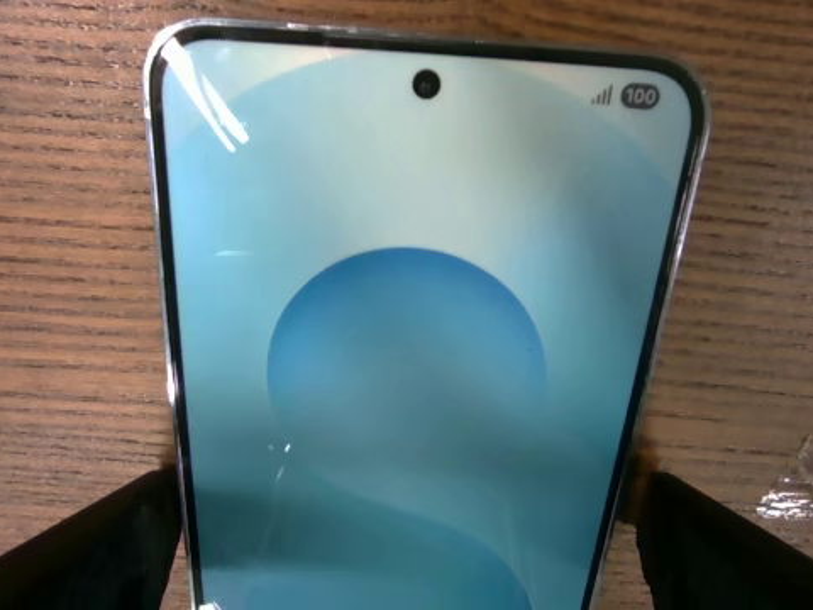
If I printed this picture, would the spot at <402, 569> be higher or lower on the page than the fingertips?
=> lower
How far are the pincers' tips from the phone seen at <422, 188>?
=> approximately 2.1 inches
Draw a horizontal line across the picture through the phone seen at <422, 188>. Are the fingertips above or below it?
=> below
